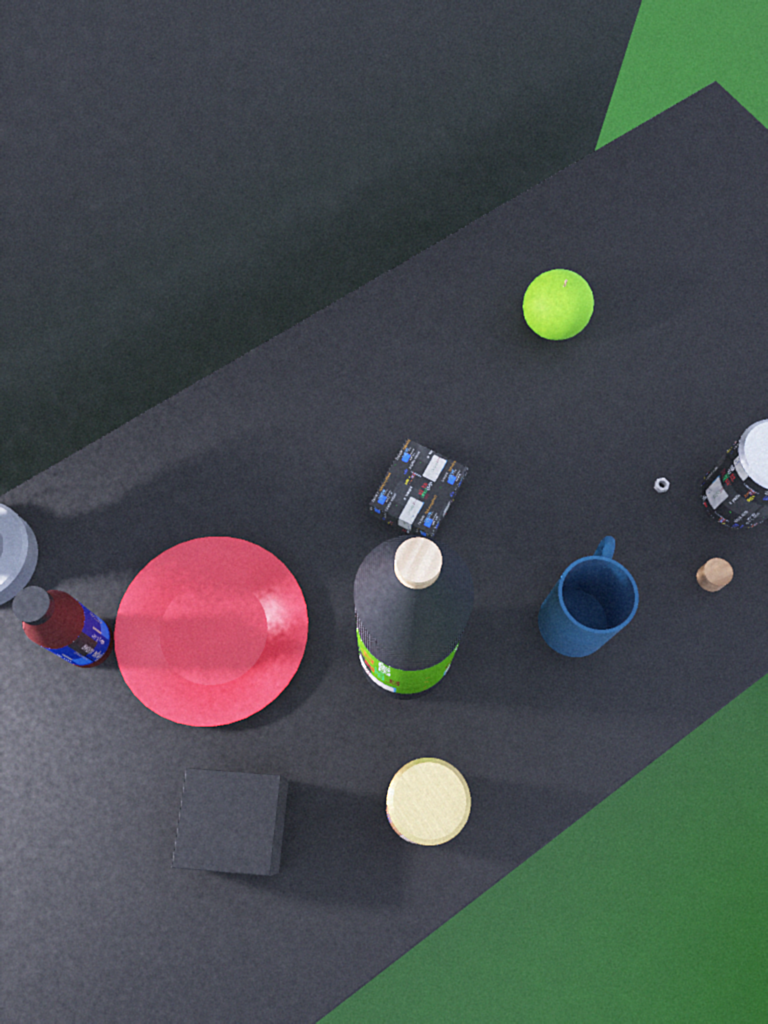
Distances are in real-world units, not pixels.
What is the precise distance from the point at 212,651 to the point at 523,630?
12.00 inches

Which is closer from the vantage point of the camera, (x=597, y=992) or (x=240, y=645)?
(x=240, y=645)

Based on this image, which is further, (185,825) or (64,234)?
(64,234)

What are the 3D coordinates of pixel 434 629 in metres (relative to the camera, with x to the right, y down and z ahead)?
(0.035, 0.082, 0.614)

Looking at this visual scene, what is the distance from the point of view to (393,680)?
0.751 m

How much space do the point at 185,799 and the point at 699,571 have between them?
53.6 centimetres

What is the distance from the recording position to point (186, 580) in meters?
0.878

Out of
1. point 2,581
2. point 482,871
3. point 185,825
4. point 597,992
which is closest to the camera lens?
point 185,825

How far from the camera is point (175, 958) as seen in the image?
766mm

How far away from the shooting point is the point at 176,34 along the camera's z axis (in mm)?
786

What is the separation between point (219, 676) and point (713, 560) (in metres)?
0.497

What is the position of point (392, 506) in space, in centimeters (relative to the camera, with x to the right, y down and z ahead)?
(0.9, -0.5, 88.2)

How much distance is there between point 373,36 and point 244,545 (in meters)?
0.552

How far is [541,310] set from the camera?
3.059 ft

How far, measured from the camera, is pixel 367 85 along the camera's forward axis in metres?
0.984

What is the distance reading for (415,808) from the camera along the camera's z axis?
0.694m

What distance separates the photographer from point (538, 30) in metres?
1.085
